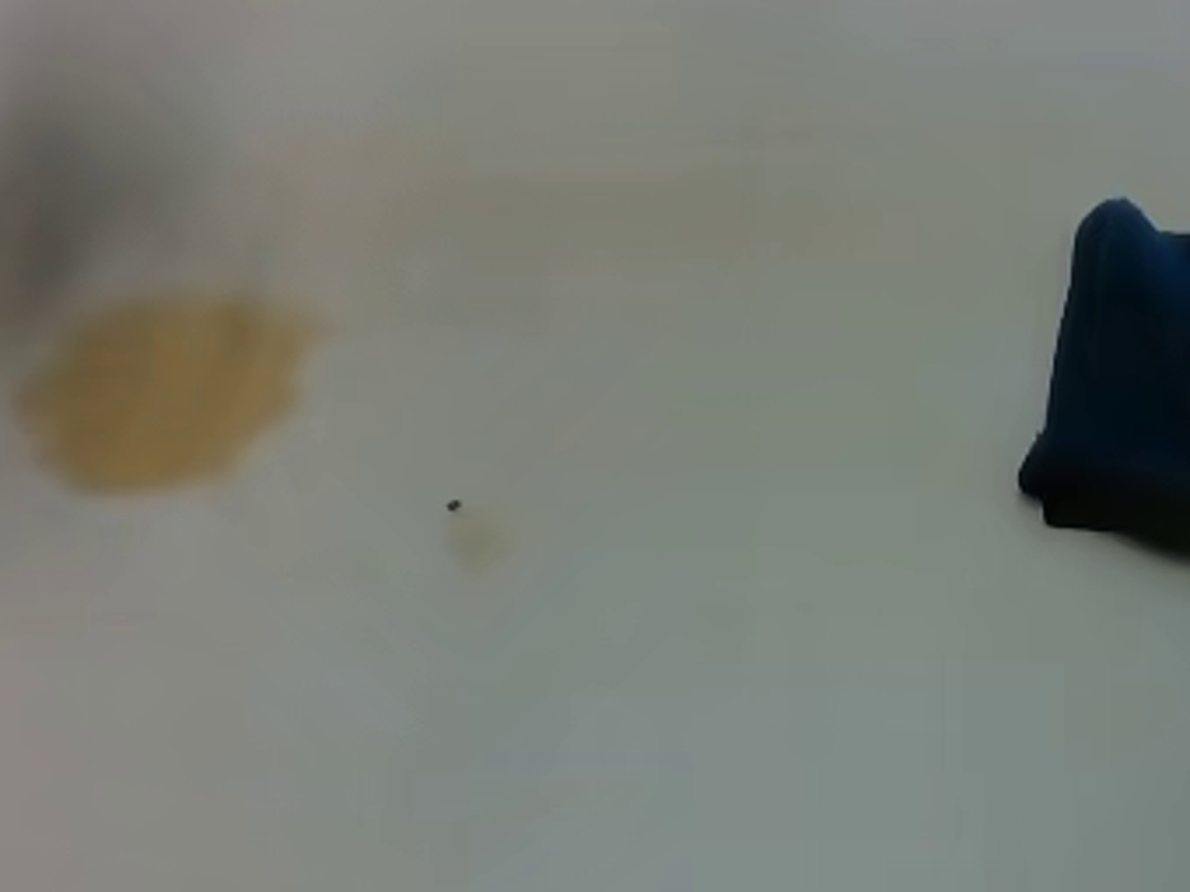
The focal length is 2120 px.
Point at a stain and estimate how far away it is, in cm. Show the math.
Location: (166, 386)
Opposite edges: (22, 395), (295, 395)
Size in the image = 295 − 22 = 273 px
Real size ≈ 8.0 cm
Depth = focal length × real size ÷ size in the image = 2120 × 8.0 ÷ 273 = 62.1 cm
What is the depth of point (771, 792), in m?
0.544
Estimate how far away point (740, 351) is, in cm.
62.8
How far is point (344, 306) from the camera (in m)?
0.642
